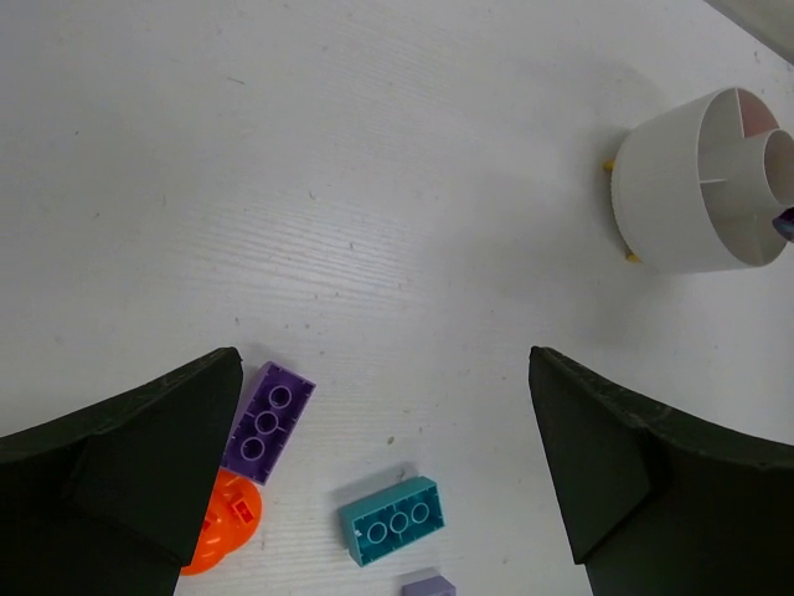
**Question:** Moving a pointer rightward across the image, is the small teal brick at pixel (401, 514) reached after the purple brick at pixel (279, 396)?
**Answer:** yes

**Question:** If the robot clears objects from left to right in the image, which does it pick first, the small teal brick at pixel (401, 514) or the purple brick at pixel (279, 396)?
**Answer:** the purple brick

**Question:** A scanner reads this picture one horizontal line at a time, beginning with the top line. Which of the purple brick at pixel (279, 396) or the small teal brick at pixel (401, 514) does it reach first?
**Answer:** the purple brick

